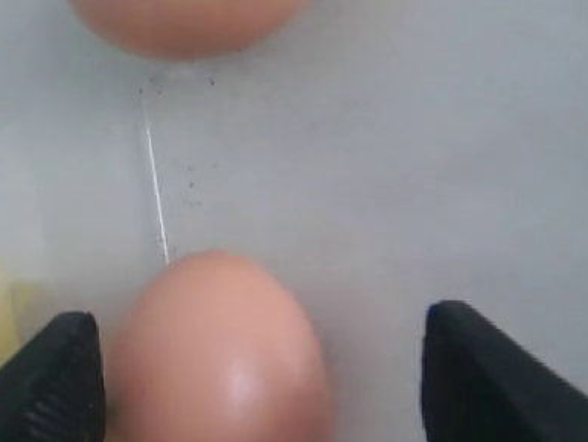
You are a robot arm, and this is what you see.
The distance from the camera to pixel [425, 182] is 0.152m.
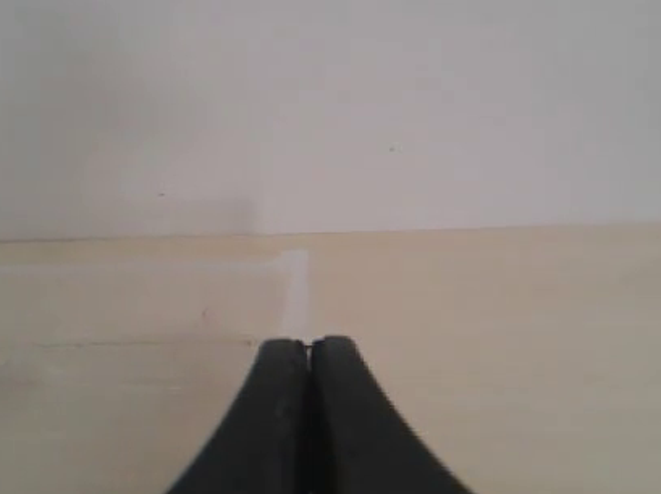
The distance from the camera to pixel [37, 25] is 0.617m.
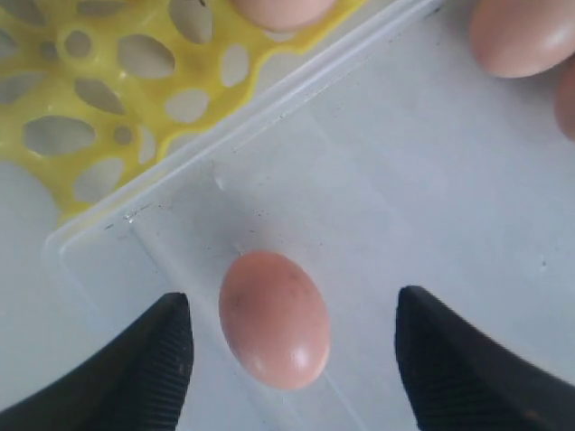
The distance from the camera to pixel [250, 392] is 0.229m.
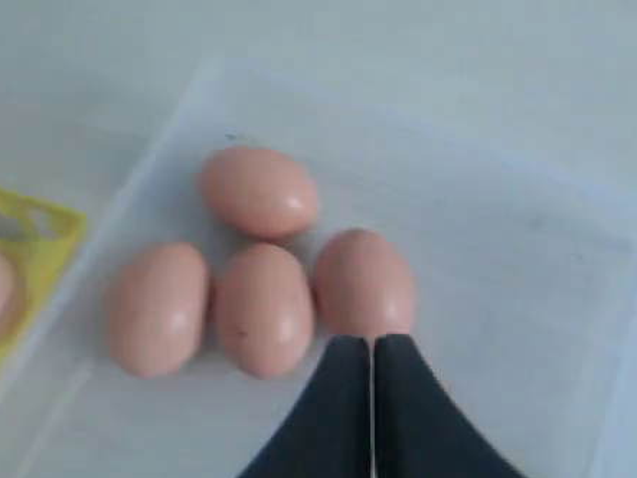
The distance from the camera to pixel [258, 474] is 0.079m.
